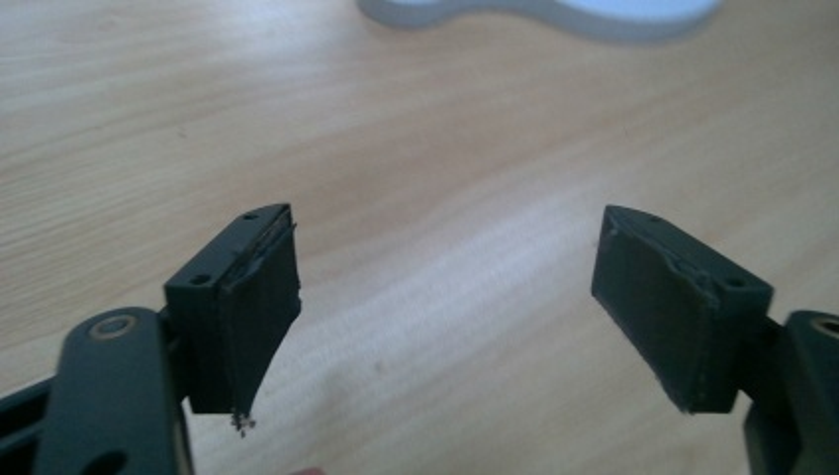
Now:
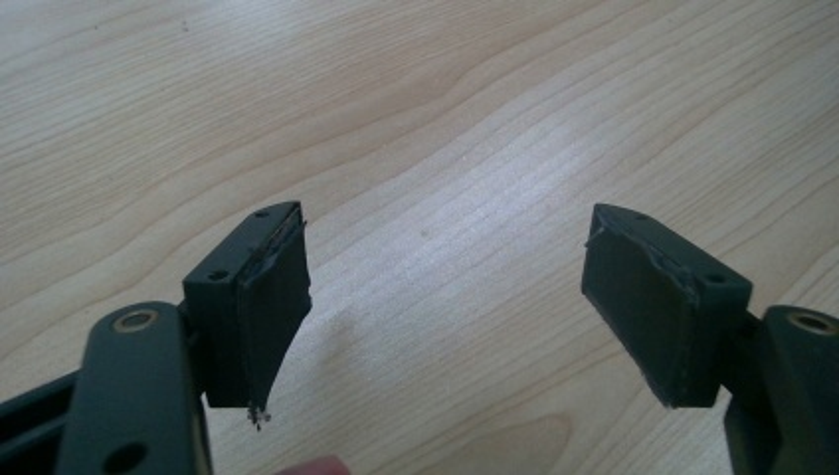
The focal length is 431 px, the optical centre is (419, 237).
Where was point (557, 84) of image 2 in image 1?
[536, 207]
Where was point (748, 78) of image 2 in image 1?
[727, 212]
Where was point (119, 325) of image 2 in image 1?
on the gripper
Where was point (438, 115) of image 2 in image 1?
[416, 232]
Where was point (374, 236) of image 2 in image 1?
[338, 355]
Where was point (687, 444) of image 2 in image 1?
out of view
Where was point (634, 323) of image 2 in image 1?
on the gripper
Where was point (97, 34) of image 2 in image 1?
[108, 129]
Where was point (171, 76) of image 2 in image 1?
[167, 174]
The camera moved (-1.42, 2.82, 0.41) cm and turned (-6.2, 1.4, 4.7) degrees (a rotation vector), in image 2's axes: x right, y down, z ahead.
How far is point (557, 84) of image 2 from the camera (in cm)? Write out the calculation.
Match in image 1: (536, 207)
Lens distortion: small
With the camera's turn undone = (536, 207) rotated by (6.2, -1.4, -4.7) degrees = (522, 151)
Disparity in y = 151 - 84 = 67 px
Pixels from centre = 151 - 237 = -86 px
Depth = (focal length * move down - pixels from centre * move ahead) / disparity = (431 * 2.82 - (-86) * 0.41) / 67 = (1215.42 - (-35.26)) / 67 = 1250.68 / 67 = 18.7 cm
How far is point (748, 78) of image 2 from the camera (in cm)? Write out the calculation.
Match in image 1: (727, 212)
Lens distortion: small
With the camera's turn undone = (727, 212) rotated by (6.2, -1.4, -4.7) degrees = (711, 141)
Disparity in y = 141 - 78 = 63 px
Pixels from centre = 141 - 237 = -96 px
Depth = (focal length * move down - pixels from centre * move ahead) / disparity = (431 * 2.82 - (-96) * 0.41) / 63 = (1215.42 - (-39.36)) / 63 = 1254.78 / 63 = 19.9 cm
